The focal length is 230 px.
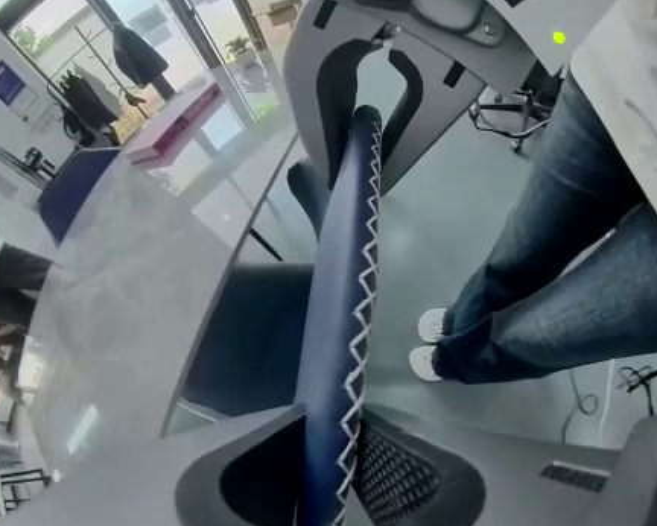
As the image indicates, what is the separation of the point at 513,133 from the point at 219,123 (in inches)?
68.65

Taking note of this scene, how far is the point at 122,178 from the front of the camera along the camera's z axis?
432mm

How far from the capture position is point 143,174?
39.3cm

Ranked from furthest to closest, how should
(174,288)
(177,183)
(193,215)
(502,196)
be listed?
1. (502,196)
2. (177,183)
3. (193,215)
4. (174,288)

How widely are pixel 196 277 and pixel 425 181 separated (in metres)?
1.23

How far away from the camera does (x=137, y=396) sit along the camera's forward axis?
0.578ft

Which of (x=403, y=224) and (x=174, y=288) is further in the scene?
(x=403, y=224)

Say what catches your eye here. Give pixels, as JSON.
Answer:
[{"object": "backrest", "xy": [345, 280]}]

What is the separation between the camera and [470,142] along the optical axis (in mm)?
1234

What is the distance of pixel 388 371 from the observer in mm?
836

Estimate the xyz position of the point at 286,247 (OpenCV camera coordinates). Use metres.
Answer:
(-0.213, -0.084, 1.167)

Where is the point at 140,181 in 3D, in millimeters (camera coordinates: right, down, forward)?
(-375, -175, 380)

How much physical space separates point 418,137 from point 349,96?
0.06 meters

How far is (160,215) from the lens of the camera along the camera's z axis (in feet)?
0.98

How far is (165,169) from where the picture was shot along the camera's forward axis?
0.37m

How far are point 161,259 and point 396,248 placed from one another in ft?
3.08

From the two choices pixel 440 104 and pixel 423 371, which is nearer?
pixel 440 104

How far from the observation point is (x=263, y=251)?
1.19 metres
